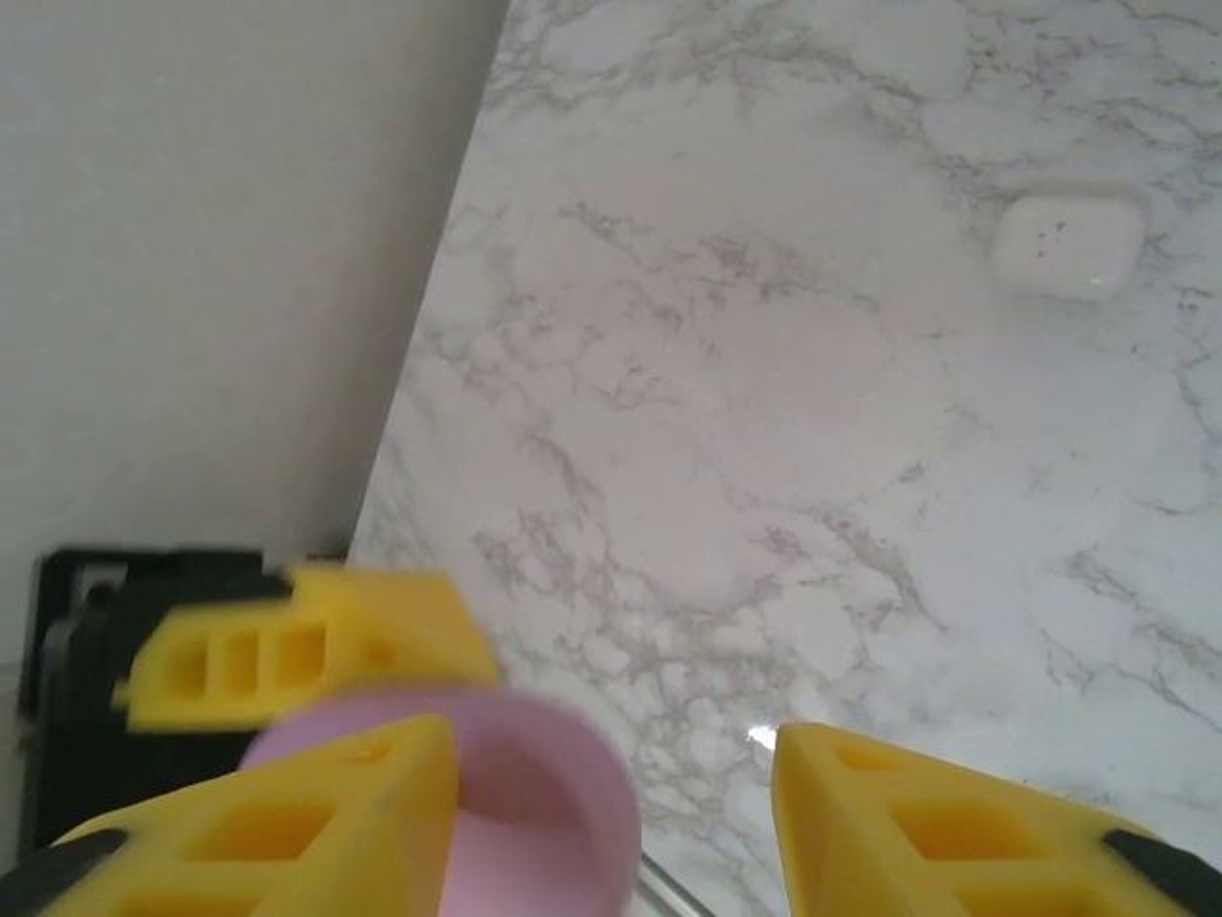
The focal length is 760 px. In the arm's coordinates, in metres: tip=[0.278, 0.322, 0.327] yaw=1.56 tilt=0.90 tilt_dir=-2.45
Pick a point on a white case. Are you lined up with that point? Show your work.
White case: at (1068, 237)
Where the gripper would land, going straight down: (1066, 645)
Gap right in the image ≈ 0.022 m
Gap up in the image ≈ 0.178 m
Image right, in the arm's axes = (cos(yaw), sin(yaw)) = (cos(1.56), sin(1.56)) = (0.011, 1.000)
Image up, in the arm's axes = (-sin(yaw), cos(yaw)) = (-1.000, 0.011)
Move = gap right × image right + gap up × image up = 0.022 × (0.011, 1.000) + 0.178 × (-1.000, 0.011) = (-0.178, 0.024) m
Target = tip + move = (0.278, 0.322) + (-0.178, 0.024) = (0.100, 0.346) m
Length of the move = √((-0.178)² + 0.024²) = 0.180 m
Lined up (within 0.02 m)? 0.180 ≥ 0.02, so no
